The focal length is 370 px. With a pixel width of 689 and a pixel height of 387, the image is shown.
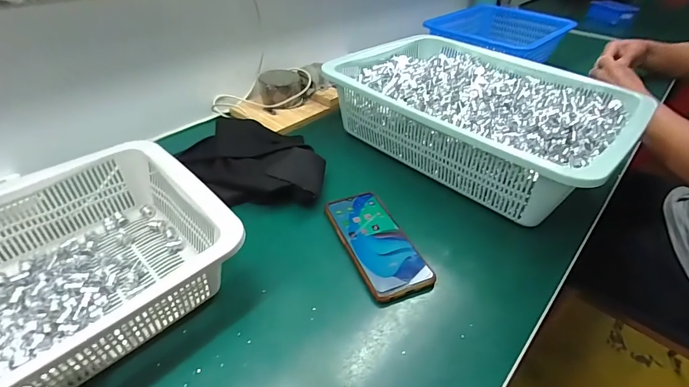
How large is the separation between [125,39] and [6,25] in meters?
0.171

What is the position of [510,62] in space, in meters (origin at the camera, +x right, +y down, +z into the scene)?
(0.323, -0.255, 0.712)

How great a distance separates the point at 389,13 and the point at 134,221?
4.169 feet

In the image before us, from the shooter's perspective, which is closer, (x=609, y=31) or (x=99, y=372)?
(x=99, y=372)

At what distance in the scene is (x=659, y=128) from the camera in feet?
2.296

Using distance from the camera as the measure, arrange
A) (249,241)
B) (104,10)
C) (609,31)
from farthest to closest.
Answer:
1. (609,31)
2. (104,10)
3. (249,241)

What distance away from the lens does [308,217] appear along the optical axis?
1.599ft

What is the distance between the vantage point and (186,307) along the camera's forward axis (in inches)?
13.90

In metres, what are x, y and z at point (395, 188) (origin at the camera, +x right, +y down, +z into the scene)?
(0.082, -0.008, 0.592)

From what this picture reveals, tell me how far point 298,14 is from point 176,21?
0.786m

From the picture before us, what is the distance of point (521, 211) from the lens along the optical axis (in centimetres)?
47.0

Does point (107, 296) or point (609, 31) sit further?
point (609, 31)

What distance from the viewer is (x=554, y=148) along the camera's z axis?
470 millimetres

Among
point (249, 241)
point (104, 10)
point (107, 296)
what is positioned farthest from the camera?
point (104, 10)

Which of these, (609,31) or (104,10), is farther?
(609,31)

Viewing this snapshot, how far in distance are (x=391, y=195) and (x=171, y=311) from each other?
35.8 cm

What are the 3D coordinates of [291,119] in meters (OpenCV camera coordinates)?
(-0.099, -0.136, 0.675)

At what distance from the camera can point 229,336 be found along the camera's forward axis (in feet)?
1.172

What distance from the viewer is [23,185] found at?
398 mm

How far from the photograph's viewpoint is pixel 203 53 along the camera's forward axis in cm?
78.0

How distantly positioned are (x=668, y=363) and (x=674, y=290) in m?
0.682

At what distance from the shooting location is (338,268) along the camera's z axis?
1.384 ft

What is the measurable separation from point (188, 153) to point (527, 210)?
478 millimetres
